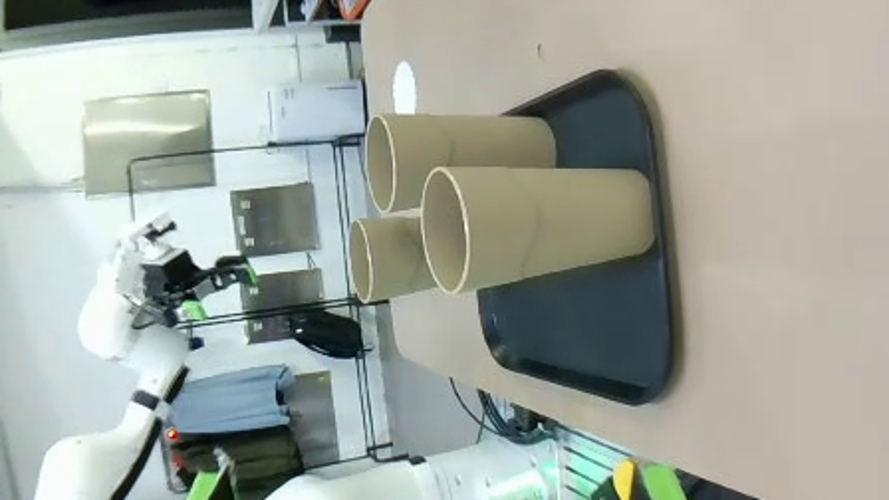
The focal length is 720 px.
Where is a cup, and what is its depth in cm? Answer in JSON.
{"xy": [407, 145], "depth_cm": 57.0}
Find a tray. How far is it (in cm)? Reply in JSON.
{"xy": [588, 330], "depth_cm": 62.3}
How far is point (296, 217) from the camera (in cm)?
436.2
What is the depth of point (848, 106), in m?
0.331
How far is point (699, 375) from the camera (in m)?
0.484
